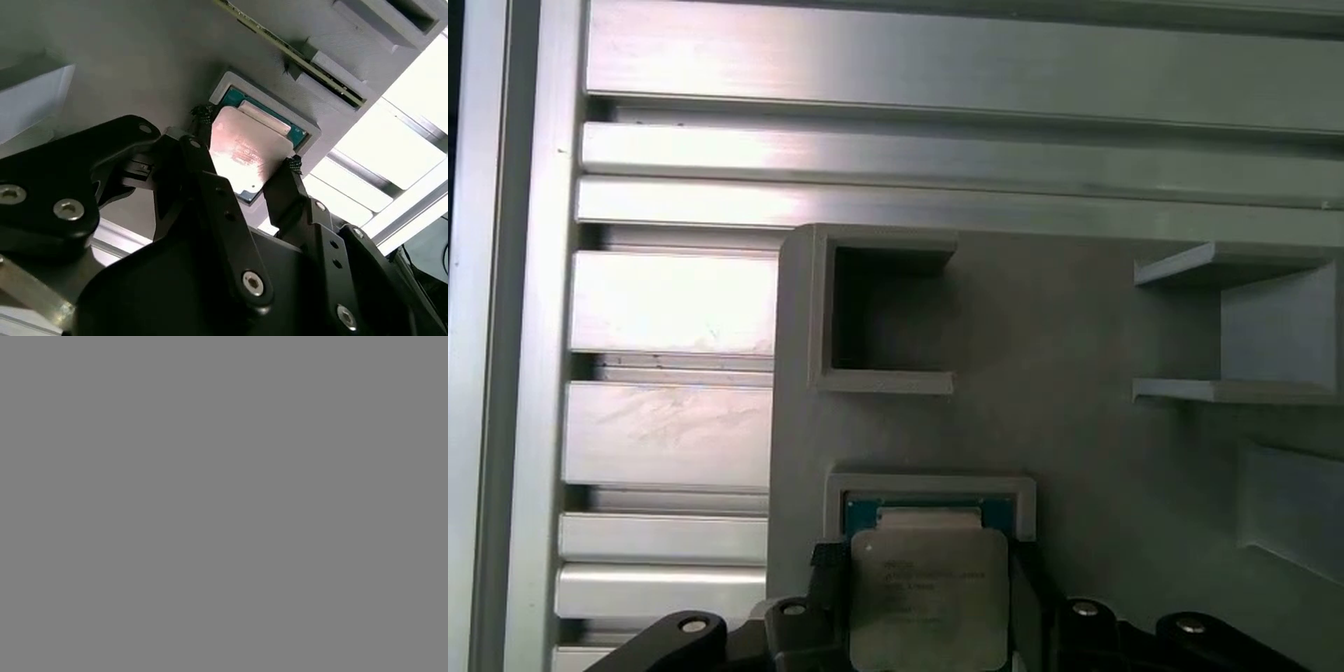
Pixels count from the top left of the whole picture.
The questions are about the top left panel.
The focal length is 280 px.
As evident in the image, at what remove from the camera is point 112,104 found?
15.1cm

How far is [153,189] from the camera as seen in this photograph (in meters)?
0.109

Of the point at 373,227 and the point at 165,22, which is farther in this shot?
the point at 373,227

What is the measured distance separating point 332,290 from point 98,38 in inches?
5.68

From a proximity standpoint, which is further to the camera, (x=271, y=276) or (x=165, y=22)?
(x=165, y=22)

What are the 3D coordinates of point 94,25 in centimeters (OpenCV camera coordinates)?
(-6.1, -6.7, 13.1)

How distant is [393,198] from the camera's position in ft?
0.605

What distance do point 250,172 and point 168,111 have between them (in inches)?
2.20

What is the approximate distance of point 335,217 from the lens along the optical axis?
195mm

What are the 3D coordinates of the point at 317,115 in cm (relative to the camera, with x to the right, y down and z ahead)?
(5.0, -2.7, 14.8)

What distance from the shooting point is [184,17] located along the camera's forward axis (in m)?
0.128

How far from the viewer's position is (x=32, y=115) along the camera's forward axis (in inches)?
5.22

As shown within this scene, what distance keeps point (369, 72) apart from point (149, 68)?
0.109m

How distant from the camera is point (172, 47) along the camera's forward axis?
0.442 feet

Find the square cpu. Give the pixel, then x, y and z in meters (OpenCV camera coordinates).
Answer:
(245, 151), at (0.012, -0.008, 0.143)

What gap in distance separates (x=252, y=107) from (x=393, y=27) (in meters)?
0.064

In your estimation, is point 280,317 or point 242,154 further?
point 242,154

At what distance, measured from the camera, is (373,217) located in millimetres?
193
